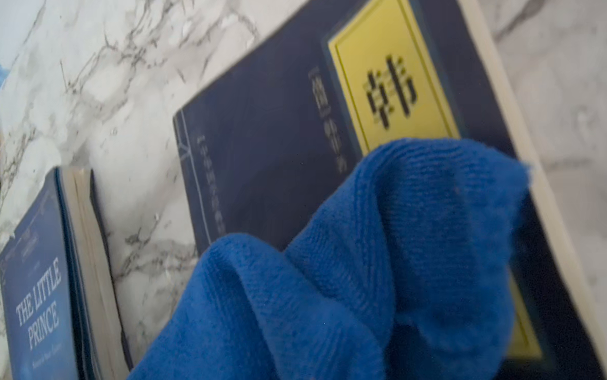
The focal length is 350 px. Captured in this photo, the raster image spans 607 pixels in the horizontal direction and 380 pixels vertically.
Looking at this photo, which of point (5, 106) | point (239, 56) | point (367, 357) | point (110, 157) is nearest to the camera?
point (367, 357)

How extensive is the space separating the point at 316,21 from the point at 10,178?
33.2cm

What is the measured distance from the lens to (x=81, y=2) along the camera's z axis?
0.242m

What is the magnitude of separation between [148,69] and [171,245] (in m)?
0.088

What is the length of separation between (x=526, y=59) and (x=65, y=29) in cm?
29.3

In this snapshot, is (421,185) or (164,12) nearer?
(421,185)

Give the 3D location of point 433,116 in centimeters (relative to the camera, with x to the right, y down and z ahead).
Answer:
(3.3, -1.7, 8.4)

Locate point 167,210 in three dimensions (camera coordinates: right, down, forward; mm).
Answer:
(-67, 9, 181)

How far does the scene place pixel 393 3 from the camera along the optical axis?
9.0 centimetres

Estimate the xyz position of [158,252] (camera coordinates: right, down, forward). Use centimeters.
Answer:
(-7.3, 2.9, 18.6)

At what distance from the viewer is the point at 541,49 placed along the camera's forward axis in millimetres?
82

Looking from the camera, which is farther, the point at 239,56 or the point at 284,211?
the point at 239,56

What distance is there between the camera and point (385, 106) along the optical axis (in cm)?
9.3

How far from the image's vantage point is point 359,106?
0.323ft

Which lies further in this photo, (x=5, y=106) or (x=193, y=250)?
(x=5, y=106)

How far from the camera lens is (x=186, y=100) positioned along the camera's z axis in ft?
0.564

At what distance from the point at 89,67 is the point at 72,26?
0.041 m

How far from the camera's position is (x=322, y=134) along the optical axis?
4.30 inches

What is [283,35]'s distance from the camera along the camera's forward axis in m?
0.123

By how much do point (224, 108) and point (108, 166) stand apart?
0.116 metres

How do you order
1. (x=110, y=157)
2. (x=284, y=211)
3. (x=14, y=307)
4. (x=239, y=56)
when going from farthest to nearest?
(x=14, y=307) → (x=110, y=157) → (x=239, y=56) → (x=284, y=211)

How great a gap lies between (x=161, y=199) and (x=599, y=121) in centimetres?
18.0

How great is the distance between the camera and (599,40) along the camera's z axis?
2.96 inches
